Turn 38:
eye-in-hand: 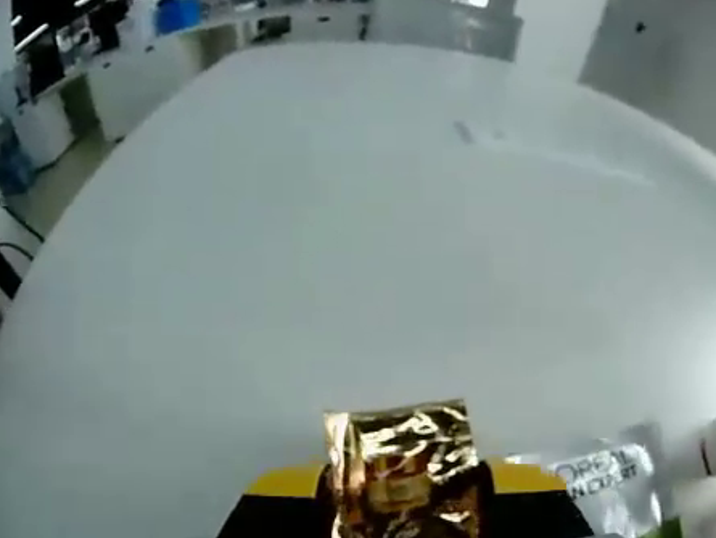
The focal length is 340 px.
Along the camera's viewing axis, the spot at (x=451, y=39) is 82.0 cm out.
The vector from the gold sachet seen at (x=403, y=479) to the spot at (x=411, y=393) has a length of 4.8 cm.
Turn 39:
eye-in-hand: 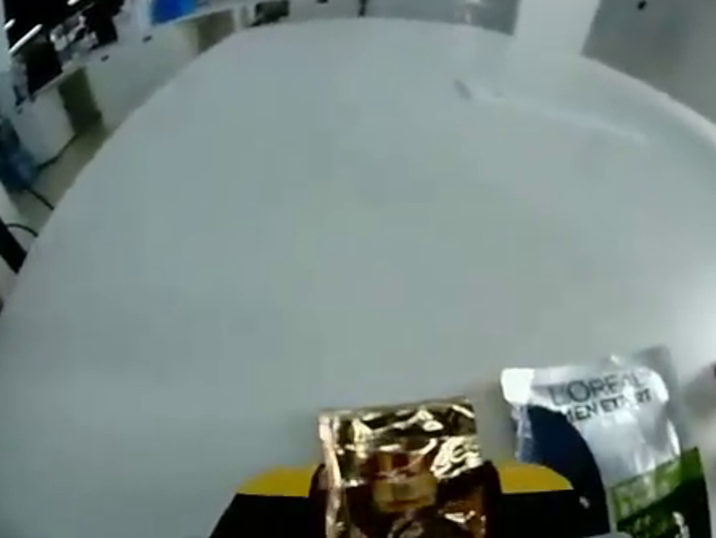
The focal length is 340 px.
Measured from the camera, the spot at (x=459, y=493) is 10.4 cm away.
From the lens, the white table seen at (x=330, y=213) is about 20.5 cm away.
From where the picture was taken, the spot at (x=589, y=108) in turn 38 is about 54.4 cm away.
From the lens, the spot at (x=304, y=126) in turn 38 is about 34.8 cm away.
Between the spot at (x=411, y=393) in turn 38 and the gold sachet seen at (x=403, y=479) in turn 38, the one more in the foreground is the gold sachet seen at (x=403, y=479) in turn 38.
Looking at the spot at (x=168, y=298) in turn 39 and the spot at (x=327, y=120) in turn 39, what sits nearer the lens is the spot at (x=168, y=298) in turn 39.
